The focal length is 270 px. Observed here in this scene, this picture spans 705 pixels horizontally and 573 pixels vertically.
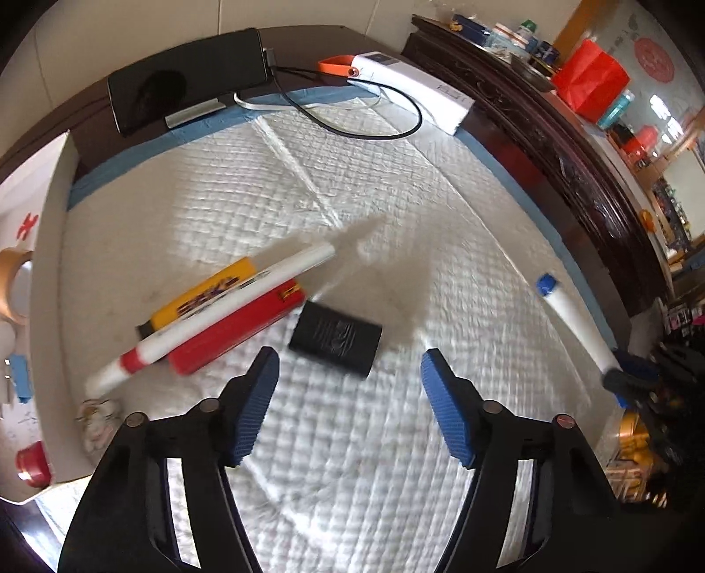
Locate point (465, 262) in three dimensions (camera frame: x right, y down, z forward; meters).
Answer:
(0.087, -0.019, 0.189)

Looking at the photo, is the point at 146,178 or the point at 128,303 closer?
the point at 128,303

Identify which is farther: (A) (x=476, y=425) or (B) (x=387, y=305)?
(B) (x=387, y=305)

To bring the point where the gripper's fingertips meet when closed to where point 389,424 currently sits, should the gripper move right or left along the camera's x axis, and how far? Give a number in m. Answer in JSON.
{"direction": "right", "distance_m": 0.022}

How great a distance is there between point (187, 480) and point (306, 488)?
0.297 ft

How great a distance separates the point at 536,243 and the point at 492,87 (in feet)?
1.664

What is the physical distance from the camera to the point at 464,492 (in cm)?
12.2

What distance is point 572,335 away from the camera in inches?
7.52

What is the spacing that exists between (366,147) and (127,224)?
0.666ft

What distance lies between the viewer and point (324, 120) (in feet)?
0.724

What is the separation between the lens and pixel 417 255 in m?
0.181

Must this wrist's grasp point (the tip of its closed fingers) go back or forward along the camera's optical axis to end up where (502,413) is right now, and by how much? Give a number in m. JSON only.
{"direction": "back", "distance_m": 0.062}

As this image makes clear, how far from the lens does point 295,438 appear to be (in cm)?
12.1

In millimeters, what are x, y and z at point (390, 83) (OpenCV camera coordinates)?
(46, -229, 241)

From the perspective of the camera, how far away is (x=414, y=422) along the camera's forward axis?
0.136 metres

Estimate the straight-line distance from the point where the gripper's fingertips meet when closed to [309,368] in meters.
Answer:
0.023

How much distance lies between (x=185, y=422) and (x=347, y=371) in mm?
84

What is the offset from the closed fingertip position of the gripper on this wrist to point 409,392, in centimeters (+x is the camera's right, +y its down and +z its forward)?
(3.4, 2.4, 1.2)

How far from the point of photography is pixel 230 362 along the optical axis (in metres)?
0.129

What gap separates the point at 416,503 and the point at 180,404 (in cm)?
14.1

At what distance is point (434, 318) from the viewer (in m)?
0.164

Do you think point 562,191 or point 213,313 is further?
point 562,191

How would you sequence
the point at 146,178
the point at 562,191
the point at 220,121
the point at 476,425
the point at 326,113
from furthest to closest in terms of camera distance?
the point at 562,191, the point at 326,113, the point at 220,121, the point at 146,178, the point at 476,425

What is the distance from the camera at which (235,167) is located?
177 mm

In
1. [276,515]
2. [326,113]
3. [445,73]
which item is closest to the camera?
[276,515]

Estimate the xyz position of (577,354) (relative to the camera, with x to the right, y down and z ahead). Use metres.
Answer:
(0.217, 0.064, 0.184)
